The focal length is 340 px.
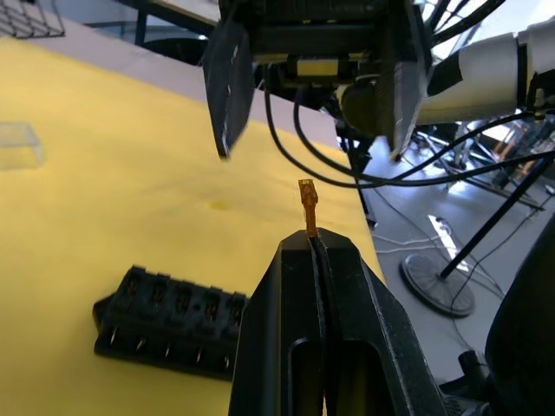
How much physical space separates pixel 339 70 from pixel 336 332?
0.123 meters

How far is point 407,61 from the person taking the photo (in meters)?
0.116

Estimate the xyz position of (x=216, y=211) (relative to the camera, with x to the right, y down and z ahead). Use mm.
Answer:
(-56, 3, 310)

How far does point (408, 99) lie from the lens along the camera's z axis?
0.110 meters

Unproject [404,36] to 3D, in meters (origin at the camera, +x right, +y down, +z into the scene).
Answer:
(0.045, -0.061, 0.120)

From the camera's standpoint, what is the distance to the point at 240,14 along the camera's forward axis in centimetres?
13.3

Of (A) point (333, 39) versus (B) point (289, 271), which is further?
(A) point (333, 39)

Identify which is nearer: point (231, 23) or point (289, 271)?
point (289, 271)

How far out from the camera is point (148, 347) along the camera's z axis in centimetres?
18.4

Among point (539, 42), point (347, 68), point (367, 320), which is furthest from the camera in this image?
point (539, 42)

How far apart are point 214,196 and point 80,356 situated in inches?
7.05

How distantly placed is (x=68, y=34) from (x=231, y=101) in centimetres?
62.3

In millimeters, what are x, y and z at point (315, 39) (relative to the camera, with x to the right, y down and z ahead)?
(15, -70, 140)

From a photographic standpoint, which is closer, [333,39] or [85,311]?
[333,39]

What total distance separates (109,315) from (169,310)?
30 millimetres

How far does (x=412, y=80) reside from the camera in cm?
11.3

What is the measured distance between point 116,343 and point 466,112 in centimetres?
32.1

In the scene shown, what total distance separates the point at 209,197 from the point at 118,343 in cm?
16.6

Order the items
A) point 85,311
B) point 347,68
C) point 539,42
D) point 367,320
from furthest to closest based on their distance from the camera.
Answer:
point 539,42 → point 85,311 → point 347,68 → point 367,320

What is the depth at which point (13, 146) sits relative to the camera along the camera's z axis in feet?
0.936

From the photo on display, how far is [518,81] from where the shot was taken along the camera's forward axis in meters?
0.270

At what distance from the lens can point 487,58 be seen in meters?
0.277

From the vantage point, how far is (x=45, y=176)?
272 millimetres
